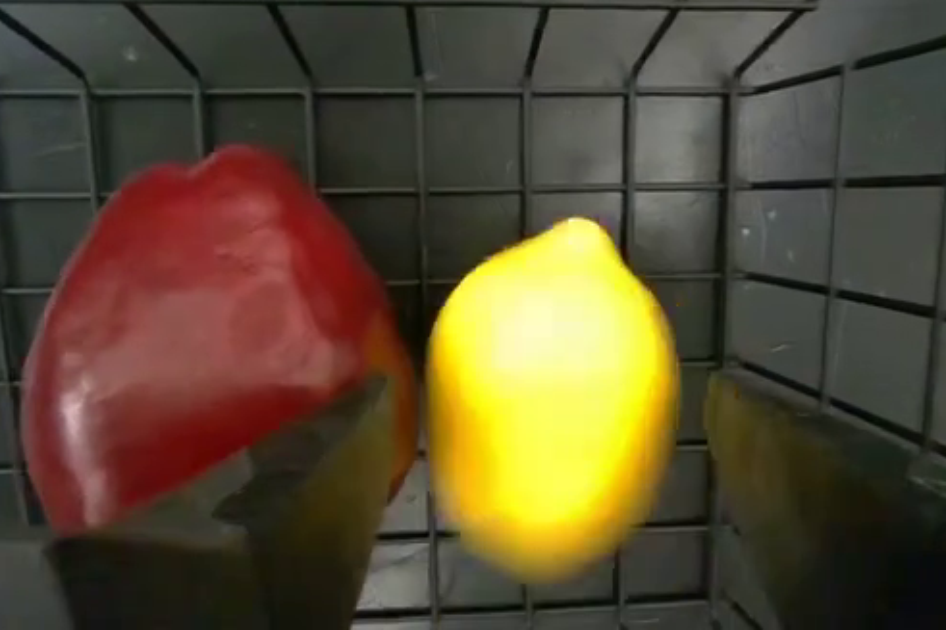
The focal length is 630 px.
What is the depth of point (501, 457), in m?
0.109
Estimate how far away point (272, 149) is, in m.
0.167
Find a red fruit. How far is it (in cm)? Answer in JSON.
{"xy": [195, 351], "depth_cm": 10.2}
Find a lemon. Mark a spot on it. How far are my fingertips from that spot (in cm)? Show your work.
Where the fingertips would meet: at (554, 398), depth ≈ 11.0 cm
Lemon: at (550, 399), depth ≈ 10.8 cm
Ahead = object depth − fingertip depth = 10.8 − 11.0 = -0.2 cm
Right of the fingertips ≈ -0.1 cm
Down from the fingertips ≈ 0.0 cm
Distance = √(ahead² + right² + down²) = √((-0.2)² + (-0.1)² + 0.0²) = 0.2 cm
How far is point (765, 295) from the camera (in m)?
0.182
